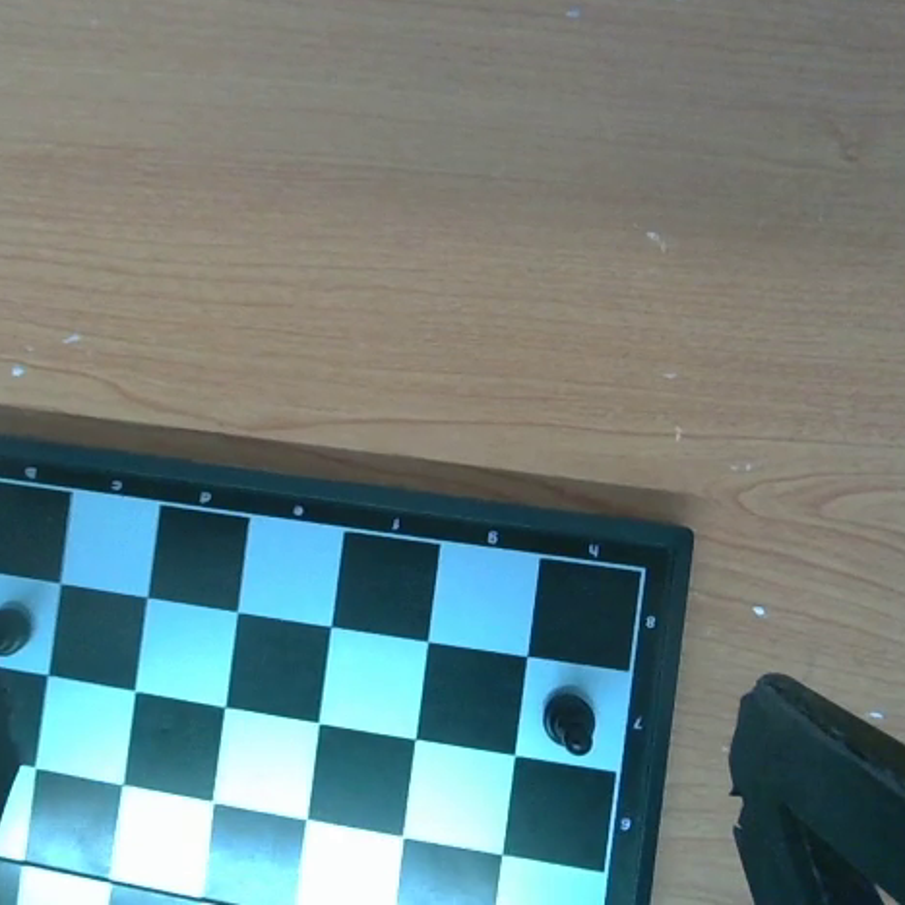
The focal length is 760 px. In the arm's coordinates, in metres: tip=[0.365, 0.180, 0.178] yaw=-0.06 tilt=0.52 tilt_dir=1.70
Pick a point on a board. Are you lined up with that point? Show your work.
Board: at (291, 673)
Going straight down, the gripper lands at: (431, 572)
Gap right in the image ≈ -0.045 m
Gap up in the image ≈ -0.034 m
Image right, in the arm's axes = (cos(yaw), sin(yaw)) = (cos(-0.06), sin(-0.06)) = (0.998, -0.060)
Image up, in the arm's axes = (-sin(yaw), cos(yaw)) = (0.060, 0.998)
Move = gap right × image right + gap up × image up = -0.045 × (0.998, -0.060) + (-0.034) × (0.060, 0.998) = (-0.047, -0.031) m
Target = tip + move = (0.365, 0.180) + (-0.047, -0.031) = (0.318, 0.149) m
Distance to move = √((-0.047)² + (-0.031)²) = 0.056 m
Lined up (within 0.02 m)? 0.056 ≥ 0.02, so no
